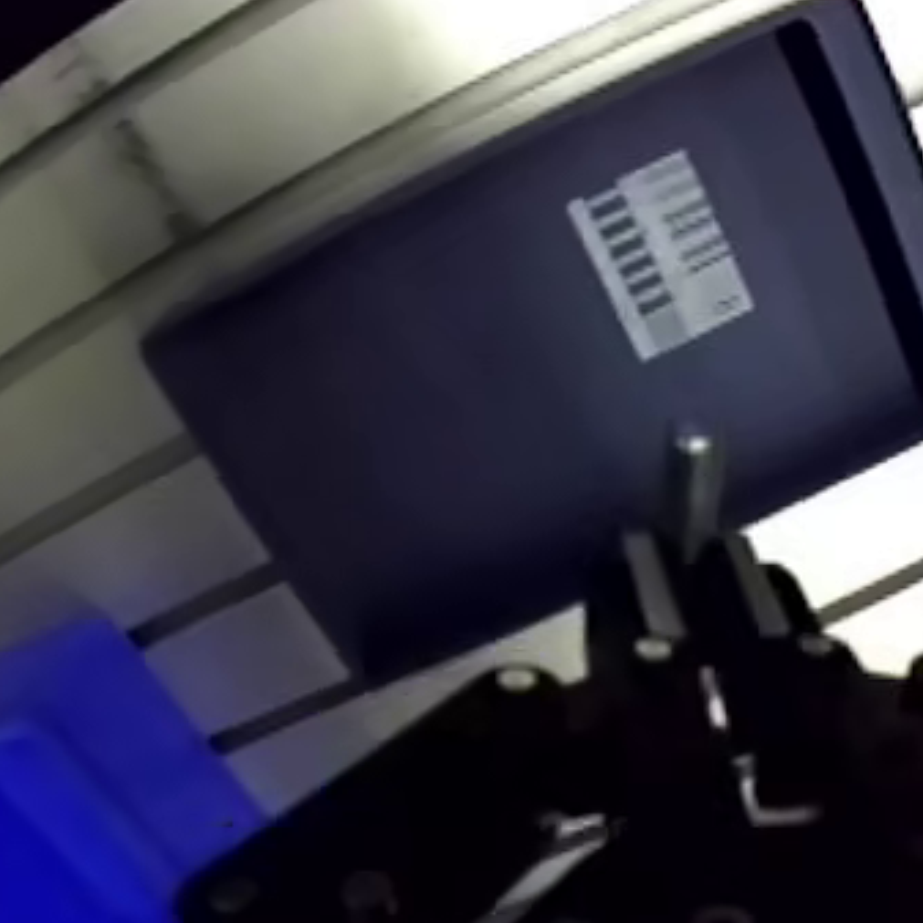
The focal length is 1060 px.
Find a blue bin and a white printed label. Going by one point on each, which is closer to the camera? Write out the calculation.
Blue bin: at (45, 803), depth ≈ 36.6 cm
White printed label: at (650, 234), depth ≈ 28.1 cm
Compare the depths: 28.1 < 36.6
Answer: white printed label
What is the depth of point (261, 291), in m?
0.28
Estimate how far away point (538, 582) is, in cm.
32.6
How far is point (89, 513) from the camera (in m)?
0.32
